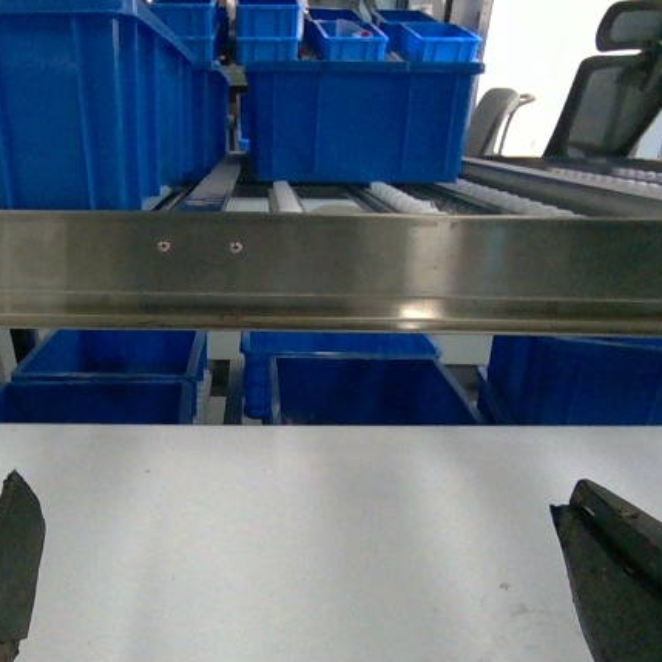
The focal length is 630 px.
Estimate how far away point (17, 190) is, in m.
0.487
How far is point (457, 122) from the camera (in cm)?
92.6
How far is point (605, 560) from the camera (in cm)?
8.5
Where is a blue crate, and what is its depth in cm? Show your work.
Pixel: (331, 122)
Opposite edges: (252, 122), (466, 122)
Span in pixels = 466 - 252 = 214 px
Physical span ≈ 31.9 cm
Distance = focal length · physical span / span in pixels = 630 · 31.9 / 214 = 93.9 cm
